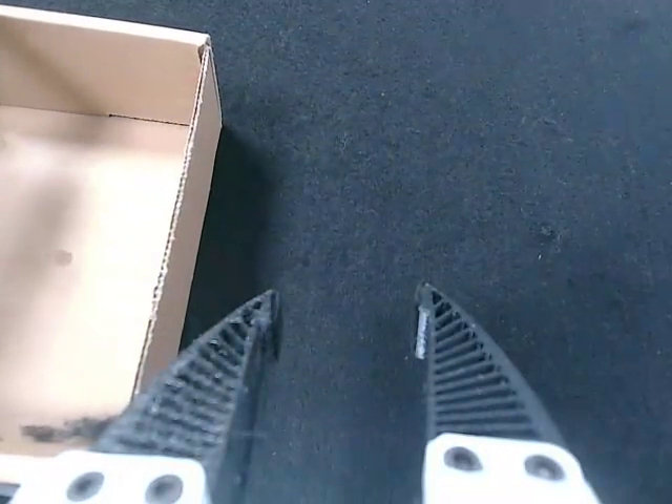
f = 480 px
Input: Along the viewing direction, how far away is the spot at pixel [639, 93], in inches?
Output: Approximately 9.8 inches.
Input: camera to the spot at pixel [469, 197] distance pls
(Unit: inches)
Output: Roughly 8.6 inches from the viewpoint.
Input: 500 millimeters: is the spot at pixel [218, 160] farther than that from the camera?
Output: Nope
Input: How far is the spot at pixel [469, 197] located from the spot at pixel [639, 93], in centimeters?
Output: Roughly 11.9 centimeters in a straight line.
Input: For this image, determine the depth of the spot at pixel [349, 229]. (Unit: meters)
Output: Its depth is about 0.207 meters.
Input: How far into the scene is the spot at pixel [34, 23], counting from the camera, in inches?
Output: The camera is 6.6 inches from the spot at pixel [34, 23].
